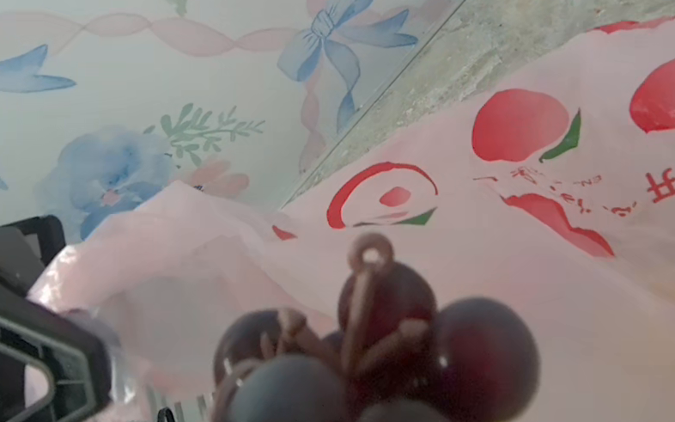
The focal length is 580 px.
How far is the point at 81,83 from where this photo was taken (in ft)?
1.882

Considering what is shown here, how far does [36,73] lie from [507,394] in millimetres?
583

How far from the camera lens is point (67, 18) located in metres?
0.533

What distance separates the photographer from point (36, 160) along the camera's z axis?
600 mm

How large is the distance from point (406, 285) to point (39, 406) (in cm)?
10.6

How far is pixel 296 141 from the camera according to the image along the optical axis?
72.6 cm

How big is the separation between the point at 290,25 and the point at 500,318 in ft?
1.951

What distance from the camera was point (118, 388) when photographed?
14.8 cm

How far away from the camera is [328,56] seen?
0.681 m

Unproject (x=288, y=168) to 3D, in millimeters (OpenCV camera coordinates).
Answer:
(-64, -55, 744)

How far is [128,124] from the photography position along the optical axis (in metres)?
0.620

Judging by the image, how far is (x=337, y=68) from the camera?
27.32 inches

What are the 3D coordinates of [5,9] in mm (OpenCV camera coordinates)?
(-306, -174, 507)

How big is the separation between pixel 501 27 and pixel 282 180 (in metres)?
0.325

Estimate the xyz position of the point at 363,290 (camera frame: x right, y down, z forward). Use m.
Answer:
(0.004, 0.011, 0.098)

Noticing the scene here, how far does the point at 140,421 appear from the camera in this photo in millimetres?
152
